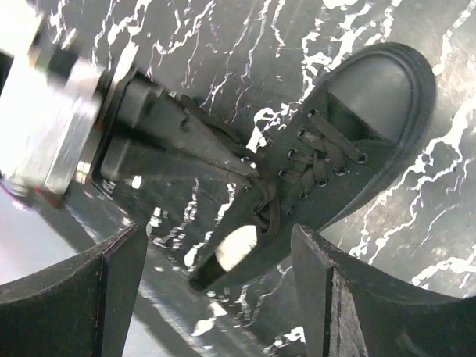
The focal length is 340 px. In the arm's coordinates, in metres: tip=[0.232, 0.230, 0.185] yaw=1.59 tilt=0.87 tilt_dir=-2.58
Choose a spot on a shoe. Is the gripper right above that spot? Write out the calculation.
Shoe: at (363, 117)
Where the gripper would land: (304, 193)
Gap right in the image ≈ 0.038 m
Gap up in the image ≈ 0.053 m
Image right, in the arm's axes = (cos(yaw), sin(yaw)) = (cos(1.59), sin(1.59)) = (-0.019, 1.000)
Image up, in the arm's axes = (-sin(yaw), cos(yaw)) = (-1.000, -0.019)
Move = gap right × image right + gap up × image up = 0.038 × (-0.019, 1.000) + 0.053 × (-1.000, -0.019) = (-0.054, 0.037) m
New position = tip + move = (0.232, 0.230) + (-0.054, 0.037) = (0.178, 0.267) m
Distance to move = √((-0.054)² + 0.037²) = 0.065 m
Lined up (within 0.02 m)? 0.065 ≥ 0.02, so no
